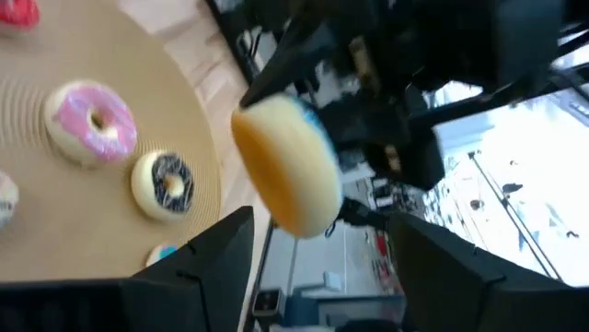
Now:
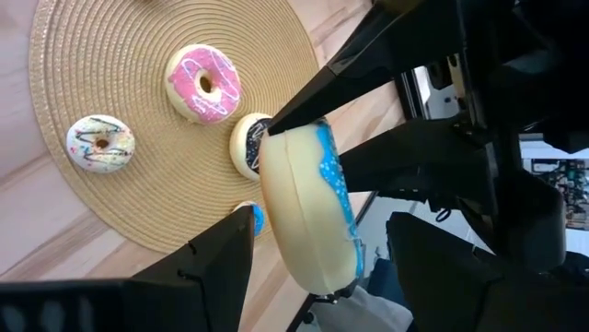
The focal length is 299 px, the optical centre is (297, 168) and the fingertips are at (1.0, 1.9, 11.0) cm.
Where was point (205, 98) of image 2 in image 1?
[101, 135]
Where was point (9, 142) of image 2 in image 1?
out of view
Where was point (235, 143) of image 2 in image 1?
[139, 183]
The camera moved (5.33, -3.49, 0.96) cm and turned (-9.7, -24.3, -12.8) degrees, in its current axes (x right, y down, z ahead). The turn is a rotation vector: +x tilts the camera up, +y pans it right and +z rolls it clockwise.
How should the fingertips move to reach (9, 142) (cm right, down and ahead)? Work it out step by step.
In image 1: out of view, so can't triangulate
Depth by eye ≈ 21.9 cm
Right of the camera ≈ -21.3 cm
Down from the camera ≈ -2.0 cm
From the fingertips = (right, down, depth) - fingertips = (-21.3, -2.0, 21.9) - (1.0, 1.9, 11.0) = (-22.3, -3.9, 10.9) cm
Between the fingers? no
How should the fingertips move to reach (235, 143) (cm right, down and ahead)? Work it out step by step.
In image 1: (139, 183)
Lens distortion: small
Corrected for the turn = (139, 183) rotated by (9.7, 24.3, 12.8) degrees = (283, 115)
Parallax in x = 283 - 235 = 48 px
Pixels from centre = 283 - 297 = -14 px
Depth = (focal length × move right - pixels from centre × move ahead) / parallax = (299 × 5.33 - (-14) × 0.96) / 48 = (1593.67 - (-13.44)) / 48 = 1607.11 / 48 = 33.5 cm
Right of the camera = (x - centre x) × depth / focal length = (235 - 297) × 33.5 / 299 = -6.9 cm
Down from the camera = (y - centre y) × depth / focal length = (143 - 168) × 33.5 / 299 = -2.8 cm
From the fingertips = (right, down, depth) - fingertips = (-6.9, -2.8, 33.5) - (1.0, 1.9, 11.0) = (-7.9, -4.7, 22.5) cm
Between the fingers? no
